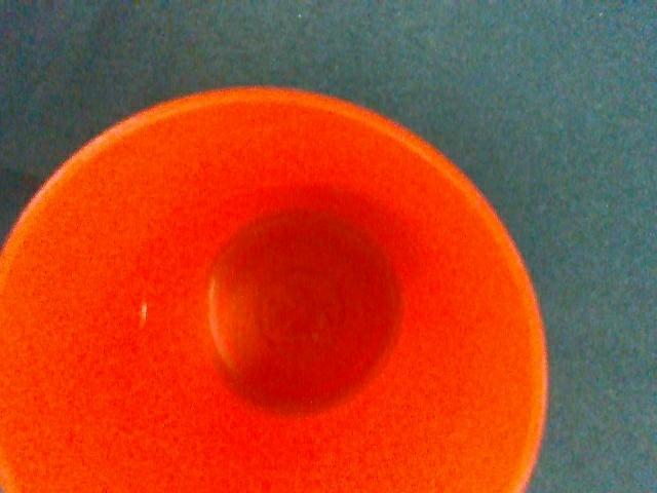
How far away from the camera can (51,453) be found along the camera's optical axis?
3.99 inches

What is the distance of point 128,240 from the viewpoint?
11.4 cm

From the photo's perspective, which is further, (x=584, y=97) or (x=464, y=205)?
(x=584, y=97)

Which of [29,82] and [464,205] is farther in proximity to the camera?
[29,82]

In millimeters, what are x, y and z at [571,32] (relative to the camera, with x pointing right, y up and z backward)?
(66, 57, -169)

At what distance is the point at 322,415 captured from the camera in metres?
0.159

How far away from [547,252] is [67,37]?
0.469ft

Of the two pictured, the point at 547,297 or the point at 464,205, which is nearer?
the point at 464,205

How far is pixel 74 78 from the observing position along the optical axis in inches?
6.78

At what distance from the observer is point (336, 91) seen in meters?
0.170

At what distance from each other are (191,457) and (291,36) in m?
0.110

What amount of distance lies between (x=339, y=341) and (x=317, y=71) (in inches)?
2.90

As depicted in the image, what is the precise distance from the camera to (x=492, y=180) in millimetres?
169

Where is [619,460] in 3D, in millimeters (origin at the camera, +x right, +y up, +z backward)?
(79, -58, -169)

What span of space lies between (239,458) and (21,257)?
0.240ft

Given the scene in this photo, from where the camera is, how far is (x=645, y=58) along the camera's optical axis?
0.168 m

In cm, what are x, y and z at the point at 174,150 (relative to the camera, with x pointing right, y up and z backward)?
(-2.4, 1.5, -9.7)

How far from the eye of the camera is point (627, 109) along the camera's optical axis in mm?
168

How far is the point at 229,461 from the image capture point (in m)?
0.137

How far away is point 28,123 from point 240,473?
0.111 m

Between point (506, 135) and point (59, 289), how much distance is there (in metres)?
0.120
